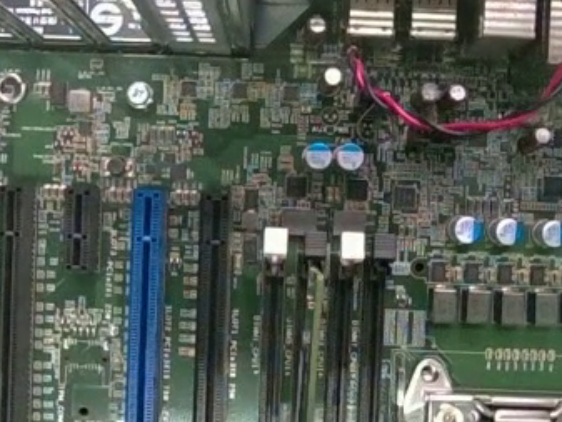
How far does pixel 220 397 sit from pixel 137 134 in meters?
0.09

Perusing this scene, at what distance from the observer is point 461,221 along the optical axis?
19.6 cm

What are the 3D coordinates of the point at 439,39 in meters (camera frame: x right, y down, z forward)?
(0.045, -0.049, 0.189)

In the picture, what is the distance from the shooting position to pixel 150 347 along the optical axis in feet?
0.64

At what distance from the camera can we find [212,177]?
204 millimetres

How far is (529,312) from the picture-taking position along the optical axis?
20.1 cm

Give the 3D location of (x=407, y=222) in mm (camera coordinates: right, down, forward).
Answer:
(39, 4, 204)

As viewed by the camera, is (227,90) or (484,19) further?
(227,90)

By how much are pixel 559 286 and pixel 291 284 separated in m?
0.08

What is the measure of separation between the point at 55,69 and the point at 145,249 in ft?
0.21

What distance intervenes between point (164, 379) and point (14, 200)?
0.07m

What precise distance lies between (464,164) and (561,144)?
0.101ft

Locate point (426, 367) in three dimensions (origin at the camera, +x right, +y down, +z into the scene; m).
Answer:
(0.045, 0.049, 0.203)

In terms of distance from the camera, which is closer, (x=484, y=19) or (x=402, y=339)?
(x=484, y=19)

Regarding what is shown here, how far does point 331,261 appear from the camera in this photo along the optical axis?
0.20 m

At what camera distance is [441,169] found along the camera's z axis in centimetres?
20.4

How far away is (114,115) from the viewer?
0.666ft

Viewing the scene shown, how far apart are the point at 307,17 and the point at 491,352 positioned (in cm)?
11.8

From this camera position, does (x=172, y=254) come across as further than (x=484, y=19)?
Yes

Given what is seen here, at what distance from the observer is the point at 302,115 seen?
0.20 m

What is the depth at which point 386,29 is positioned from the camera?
0.618 ft
